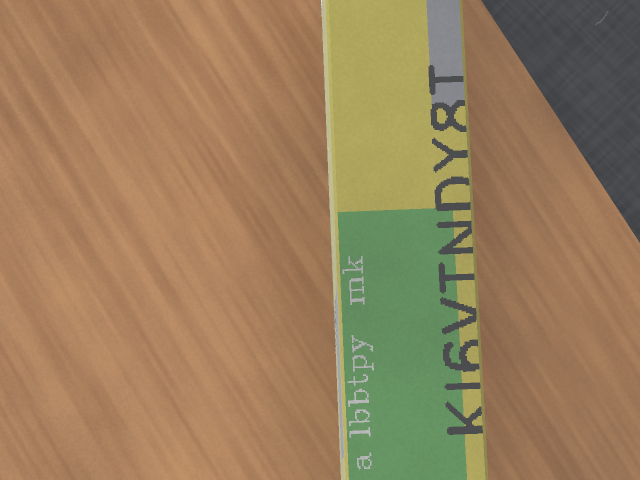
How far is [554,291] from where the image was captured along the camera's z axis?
0.482m

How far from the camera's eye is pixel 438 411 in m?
0.386

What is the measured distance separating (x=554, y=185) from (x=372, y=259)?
4.51 inches

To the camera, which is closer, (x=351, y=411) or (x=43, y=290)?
(x=351, y=411)

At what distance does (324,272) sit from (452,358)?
0.102 m

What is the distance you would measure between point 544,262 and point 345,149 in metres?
0.112

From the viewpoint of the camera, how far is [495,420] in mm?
476

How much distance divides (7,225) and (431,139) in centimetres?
15.4

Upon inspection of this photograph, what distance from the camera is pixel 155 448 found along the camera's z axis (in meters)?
0.475

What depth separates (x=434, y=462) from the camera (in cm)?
38.4

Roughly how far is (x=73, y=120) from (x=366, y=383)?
153 mm

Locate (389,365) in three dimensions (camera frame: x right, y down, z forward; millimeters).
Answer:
(17, 31, 387)

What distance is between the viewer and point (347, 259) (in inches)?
15.40

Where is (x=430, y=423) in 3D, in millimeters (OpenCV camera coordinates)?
(27, 44, 385)

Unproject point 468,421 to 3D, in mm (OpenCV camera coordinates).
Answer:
(36, 44, 385)

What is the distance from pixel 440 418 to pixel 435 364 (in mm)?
13

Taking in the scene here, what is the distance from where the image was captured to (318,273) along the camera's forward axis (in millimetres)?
483

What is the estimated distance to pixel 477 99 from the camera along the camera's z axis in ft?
1.610

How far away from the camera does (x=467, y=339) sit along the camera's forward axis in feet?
1.274

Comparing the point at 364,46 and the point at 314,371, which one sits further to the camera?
the point at 314,371

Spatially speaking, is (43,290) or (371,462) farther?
(43,290)
